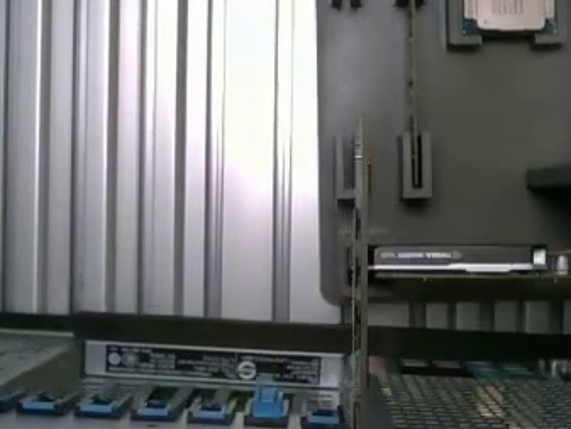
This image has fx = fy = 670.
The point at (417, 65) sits 14.5 inches from the camera.
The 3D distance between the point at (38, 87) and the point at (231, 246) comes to 5.8 inches.
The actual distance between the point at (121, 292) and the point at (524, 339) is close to 9.0 inches.
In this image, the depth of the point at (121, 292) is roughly 15.3 inches.
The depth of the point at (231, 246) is 15.1 inches.
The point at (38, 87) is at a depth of 15.5 inches.
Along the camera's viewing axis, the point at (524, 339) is 14.3 inches out.
